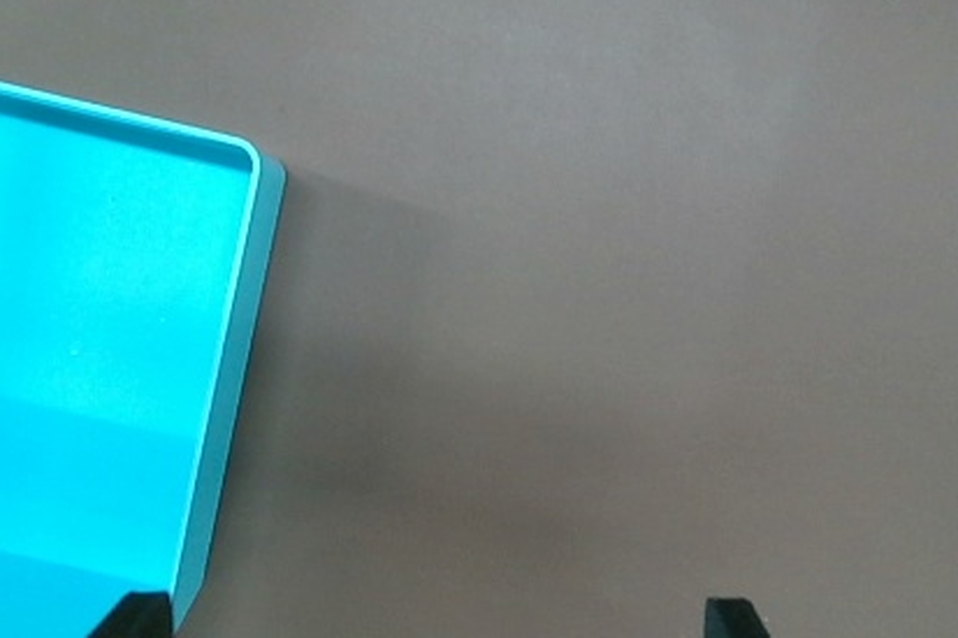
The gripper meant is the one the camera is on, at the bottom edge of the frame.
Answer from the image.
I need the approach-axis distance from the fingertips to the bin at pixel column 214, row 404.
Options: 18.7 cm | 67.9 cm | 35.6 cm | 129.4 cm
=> 35.6 cm
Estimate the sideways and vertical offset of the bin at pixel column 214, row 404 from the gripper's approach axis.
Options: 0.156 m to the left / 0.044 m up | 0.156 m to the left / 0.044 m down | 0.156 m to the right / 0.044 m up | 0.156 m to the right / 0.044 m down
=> 0.156 m to the left / 0.044 m down
